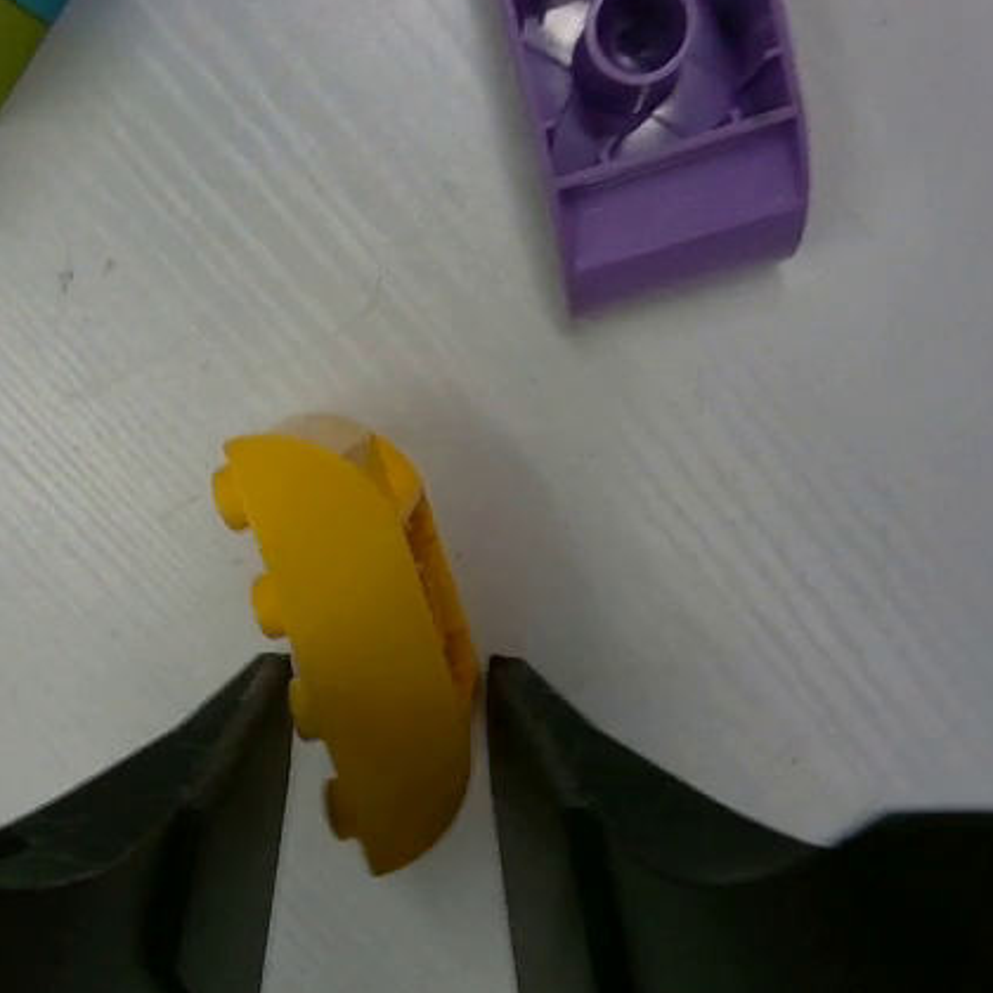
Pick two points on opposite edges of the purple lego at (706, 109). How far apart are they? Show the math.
Physical span ≈ 3.1 cm
Edge pixels: (543, 147), (797, 89)
Span in the image = √((797 - 543)² + (147 - 89)²) = 261 px
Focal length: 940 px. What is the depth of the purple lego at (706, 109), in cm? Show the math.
Distance from the camera = focal length × physical span / span in the image = 940 × 3.1 / 261 = 11.2 cm
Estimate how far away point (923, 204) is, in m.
0.129
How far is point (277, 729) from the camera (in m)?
0.131
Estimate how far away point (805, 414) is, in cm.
13.7
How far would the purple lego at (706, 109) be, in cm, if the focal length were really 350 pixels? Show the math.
Distance from the camera = focal length × physical span / span in the image = 350 × 3.1 / 261 = 4.2 cm
